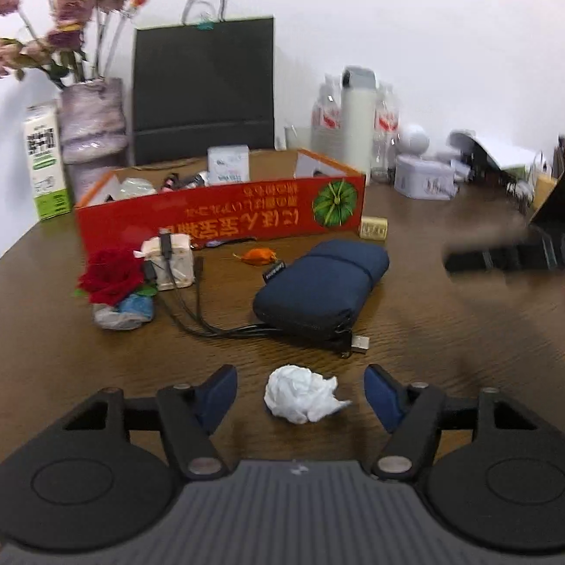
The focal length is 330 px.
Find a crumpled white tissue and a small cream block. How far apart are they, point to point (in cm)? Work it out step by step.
Crumpled white tissue: at (300, 398), depth ≈ 15.9 cm
Small cream block: at (373, 228), depth ≈ 36.8 cm
Gap in the image plane ≈ 15.3 cm
Depth gap = 36.8 - 15.9 = 20.9 cm
Distance = sqrt(gap in the image plane^2 + depth gap^2) = sqrt(15.3^2 + 20.9^2) = 25.9 cm
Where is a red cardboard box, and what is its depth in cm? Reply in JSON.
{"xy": [221, 213], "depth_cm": 32.7}
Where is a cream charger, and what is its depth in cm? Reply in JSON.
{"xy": [175, 261], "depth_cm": 26.1}
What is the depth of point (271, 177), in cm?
54.9
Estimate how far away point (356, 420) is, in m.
0.17
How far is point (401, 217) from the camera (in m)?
0.45
